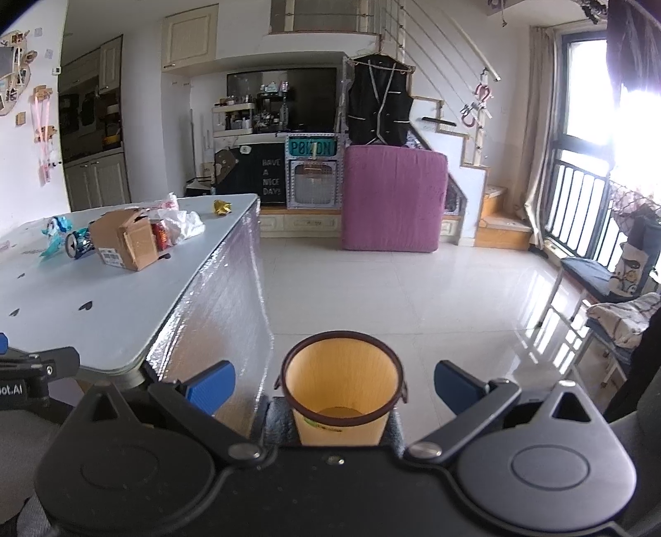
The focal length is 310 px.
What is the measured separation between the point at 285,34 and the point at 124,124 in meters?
1.48

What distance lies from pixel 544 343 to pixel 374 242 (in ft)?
4.37

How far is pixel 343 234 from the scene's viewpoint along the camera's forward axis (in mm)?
2177

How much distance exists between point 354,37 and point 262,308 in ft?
6.39

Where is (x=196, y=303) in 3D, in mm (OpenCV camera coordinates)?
(-210, 23, 424)

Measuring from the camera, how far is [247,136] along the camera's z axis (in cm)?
206.3

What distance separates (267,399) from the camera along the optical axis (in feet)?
2.61

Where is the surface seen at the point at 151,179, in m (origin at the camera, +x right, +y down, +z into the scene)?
(-1.539, -0.894, 2.095)

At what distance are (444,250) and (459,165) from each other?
68.7cm

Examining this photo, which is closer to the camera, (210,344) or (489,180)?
(210,344)

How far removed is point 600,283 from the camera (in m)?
1.13

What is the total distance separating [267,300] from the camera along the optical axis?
167.3 centimetres

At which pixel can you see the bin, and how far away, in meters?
[342,392], 0.761 meters

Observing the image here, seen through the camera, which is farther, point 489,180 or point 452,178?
point 489,180

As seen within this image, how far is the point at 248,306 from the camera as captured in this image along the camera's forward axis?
700 millimetres

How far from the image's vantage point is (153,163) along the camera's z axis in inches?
79.86

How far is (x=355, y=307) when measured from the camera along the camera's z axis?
65.19 inches

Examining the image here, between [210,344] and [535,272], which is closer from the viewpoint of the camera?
[210,344]
